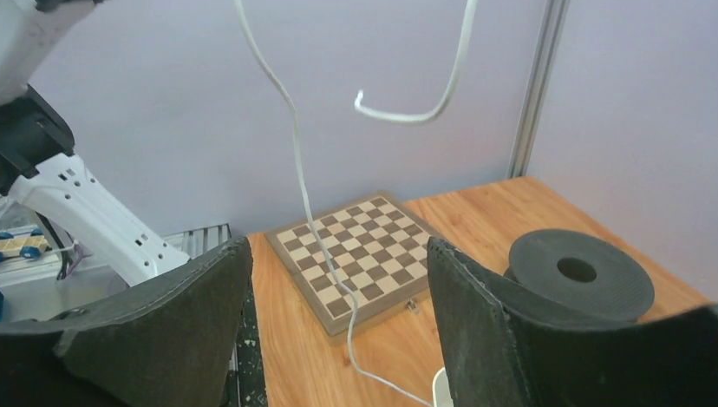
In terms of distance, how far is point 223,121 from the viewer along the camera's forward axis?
67.9 cm

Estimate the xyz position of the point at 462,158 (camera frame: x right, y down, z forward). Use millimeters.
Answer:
(249, -108, 898)

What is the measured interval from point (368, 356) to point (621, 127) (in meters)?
0.615

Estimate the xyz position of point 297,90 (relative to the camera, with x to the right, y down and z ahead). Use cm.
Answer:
(-11.4, -21.0, 69.1)

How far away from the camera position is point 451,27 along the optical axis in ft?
2.357

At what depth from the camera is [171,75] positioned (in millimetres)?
611

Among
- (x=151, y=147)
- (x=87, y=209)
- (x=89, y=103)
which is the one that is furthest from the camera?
(x=151, y=147)

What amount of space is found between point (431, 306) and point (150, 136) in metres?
0.569

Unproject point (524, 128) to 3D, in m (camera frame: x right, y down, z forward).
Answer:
(0.396, -0.181, 0.896)

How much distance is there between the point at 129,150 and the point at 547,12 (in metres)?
0.856

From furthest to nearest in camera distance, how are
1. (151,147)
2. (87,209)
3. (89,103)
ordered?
(151,147) > (89,103) > (87,209)

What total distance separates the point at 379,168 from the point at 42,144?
594 millimetres

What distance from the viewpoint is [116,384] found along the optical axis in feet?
0.212

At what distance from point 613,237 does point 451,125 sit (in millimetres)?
395

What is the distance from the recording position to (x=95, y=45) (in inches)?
21.83

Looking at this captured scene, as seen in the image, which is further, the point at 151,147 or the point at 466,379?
the point at 151,147

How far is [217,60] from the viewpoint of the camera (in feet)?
2.040

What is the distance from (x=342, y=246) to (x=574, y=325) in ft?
2.114

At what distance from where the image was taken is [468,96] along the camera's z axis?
0.813 meters

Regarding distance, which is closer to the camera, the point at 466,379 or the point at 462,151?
the point at 466,379

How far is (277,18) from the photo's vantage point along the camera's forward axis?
617mm

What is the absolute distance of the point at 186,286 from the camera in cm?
9.4

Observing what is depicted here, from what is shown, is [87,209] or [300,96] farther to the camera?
[300,96]
